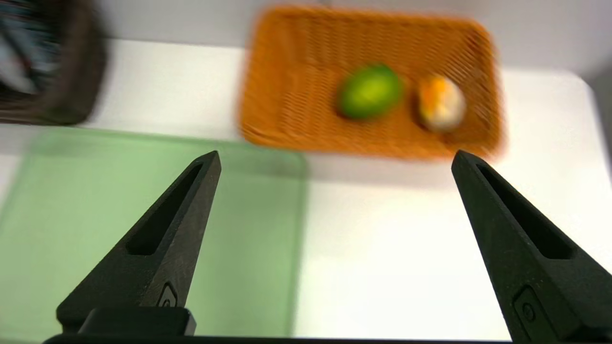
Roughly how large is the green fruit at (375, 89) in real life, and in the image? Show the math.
Physical size ≈ 8.0 cm
Edge pixels: (338, 105), (399, 79)
Size in pixels = √((399 - 338)² + (105 - 79)²) = 66 px
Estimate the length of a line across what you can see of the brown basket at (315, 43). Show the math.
Physical size ≈ 29.0 cm
Edge pixels: (247, 73), (497, 94)
Size in pixels = √((497 - 247)² + (94 - 73)²) = 251 px
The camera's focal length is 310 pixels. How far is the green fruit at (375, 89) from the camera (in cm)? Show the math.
Distance = focal length × physical size / size in pixels = 310 × 8.0 / 66 = 37.6 cm
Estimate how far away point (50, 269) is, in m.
0.371
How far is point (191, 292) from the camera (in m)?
0.361
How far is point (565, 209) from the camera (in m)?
0.398
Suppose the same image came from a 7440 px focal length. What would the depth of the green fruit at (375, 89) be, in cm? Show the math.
Distance = focal length × physical size / size in pixels = 7440 × 8.0 / 66 = 901.8 cm
